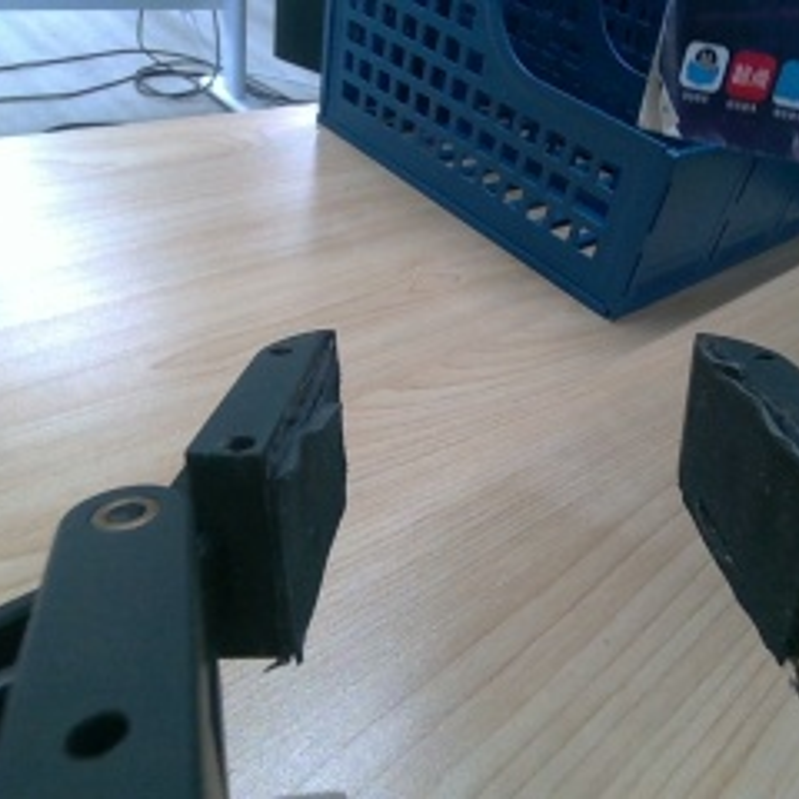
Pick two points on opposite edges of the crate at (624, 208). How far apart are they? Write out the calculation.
Physical size ~ 13.3 cm
Opposite edges: (489, 239), (617, 48)
Size in the image = sqrt((617 - 489)**2 + (239 - 48)**2) = 230 px
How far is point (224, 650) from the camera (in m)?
0.082
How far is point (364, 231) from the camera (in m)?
0.383
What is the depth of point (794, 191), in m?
0.437
